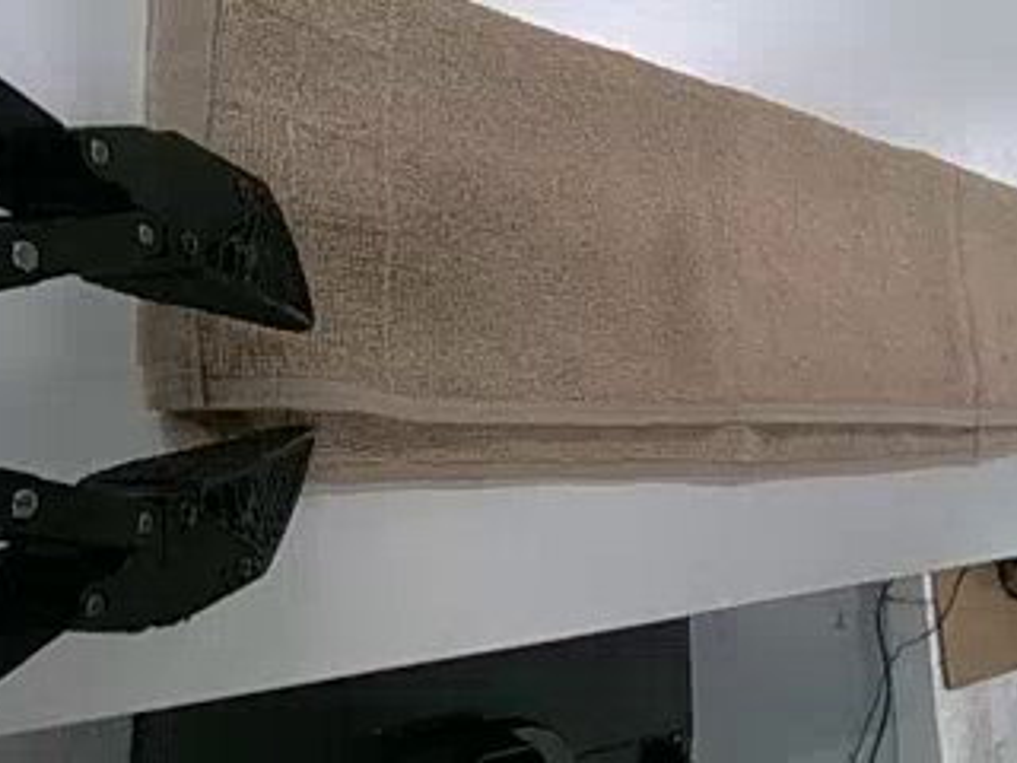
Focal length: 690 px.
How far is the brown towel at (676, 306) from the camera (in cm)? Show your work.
Physical size ≈ 17.5 cm
Edges: (676, 74), (676, 472)
Size in the image = 472 - 74 = 398 px
Distance from the camera = focal length * physical size / size in the image = 690 * 17.5 / 398 = 30.3 cm
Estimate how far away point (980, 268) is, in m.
0.413
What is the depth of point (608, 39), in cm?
29.8
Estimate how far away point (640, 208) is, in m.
0.283
